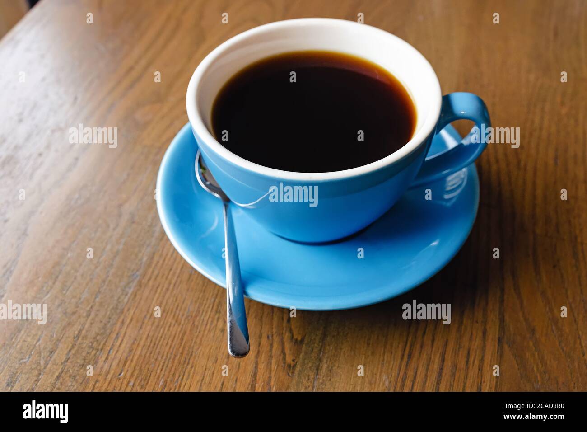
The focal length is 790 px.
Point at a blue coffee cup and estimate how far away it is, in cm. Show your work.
Pixel: (343, 187)
Opposite edges: (193, 131), (484, 140)
Size in pixels = √((484 − 193)² + (140 − 131)²) = 291 px
Actual size ≈ 12.5 cm
Depth = focal length × actual size / size in pixels = 790 × 12.5 / 291 = 33.9 cm
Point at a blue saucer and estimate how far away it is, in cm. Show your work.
Pixel: (330, 263)
Opposite edges: (166, 232), (462, 244)
Size in pixels = √((462 − 166)² + (244 − 232)²) = 296 px
Actual size ≈ 13.2 cm
Depth = focal length × actual size / size in pixels = 790 × 13.2 / 296 = 35.2 cm
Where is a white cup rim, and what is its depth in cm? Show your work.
Pixel: (300, 175)
Opposite edges: (185, 99), (437, 119)
Size in pixels = √((437 − 185)² + (119 − 99)²) = 253 px
Actual size ≈ 10.4 cm
Depth = focal length × actual size / size in pixels = 790 × 10.4 / 253 = 32.5 cm
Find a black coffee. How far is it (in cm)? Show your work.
Pixel: (312, 113)
Opposite edges: (211, 113), (414, 113)
Size in pixels = 414 − 211 = 203 px
Actual size ≈ 9.3 cm
Depth = focal length × actual size / size in pixels = 790 × 9.3 / 203 = 36.2 cm
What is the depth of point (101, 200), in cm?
39.3
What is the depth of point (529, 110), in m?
0.429
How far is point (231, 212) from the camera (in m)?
0.367
